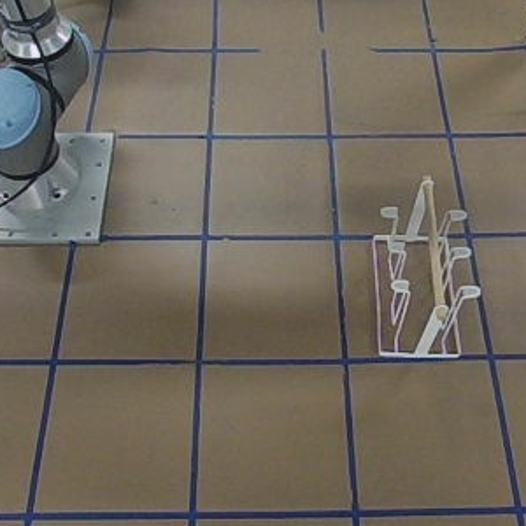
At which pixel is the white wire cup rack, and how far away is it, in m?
(419, 297), 1.115 m
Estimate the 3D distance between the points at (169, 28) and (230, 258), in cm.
61.6
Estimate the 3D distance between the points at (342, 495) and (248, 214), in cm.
52.4
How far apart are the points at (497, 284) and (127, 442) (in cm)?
67.5
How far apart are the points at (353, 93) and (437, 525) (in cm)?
84.9
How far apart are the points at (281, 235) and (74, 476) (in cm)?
53.2
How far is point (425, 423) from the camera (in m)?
1.01
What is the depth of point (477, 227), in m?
1.19
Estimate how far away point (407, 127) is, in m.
1.31
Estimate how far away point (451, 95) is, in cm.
134.9
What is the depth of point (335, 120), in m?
1.32
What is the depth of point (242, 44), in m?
1.43
